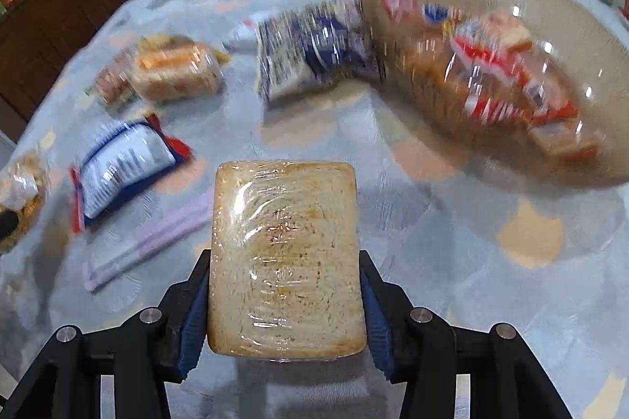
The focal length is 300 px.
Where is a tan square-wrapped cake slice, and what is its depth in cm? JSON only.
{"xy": [284, 298], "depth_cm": 9.4}
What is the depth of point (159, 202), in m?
0.218
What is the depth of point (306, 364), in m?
0.138
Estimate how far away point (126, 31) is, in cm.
44.5
